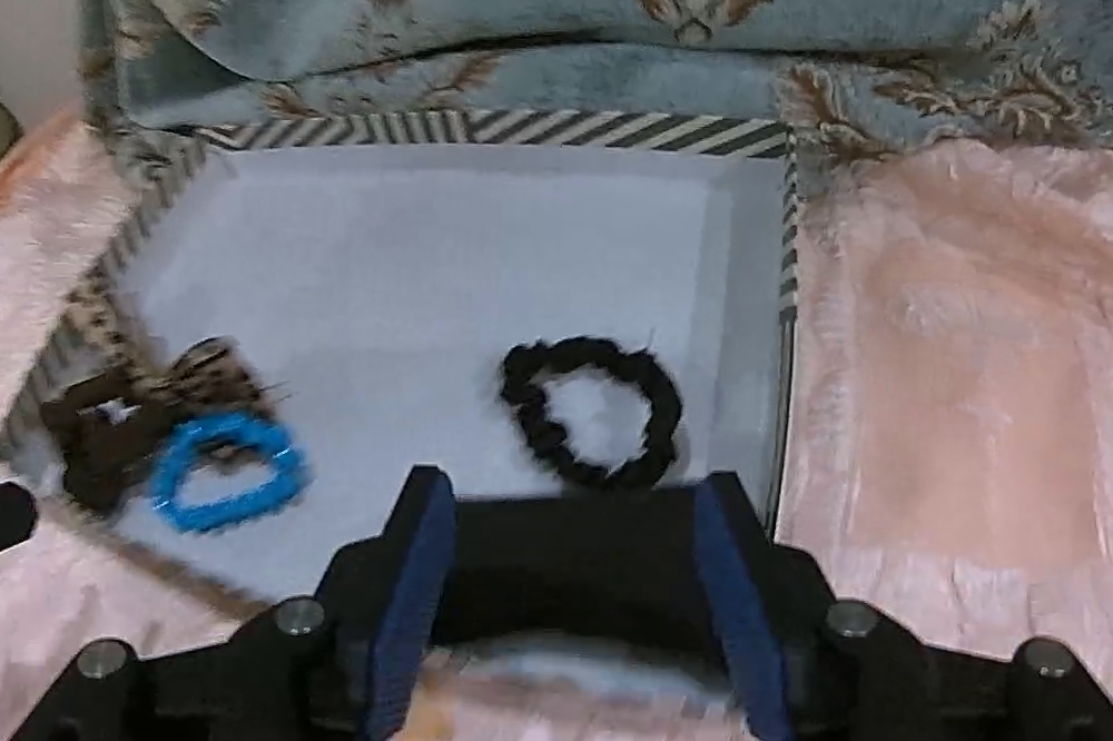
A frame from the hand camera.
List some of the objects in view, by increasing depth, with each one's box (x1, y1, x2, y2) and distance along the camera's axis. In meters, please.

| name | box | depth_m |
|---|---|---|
| blue hair scrunchie | [150, 412, 311, 533] | 0.229 |
| black hair scrunchie | [501, 337, 682, 491] | 0.241 |

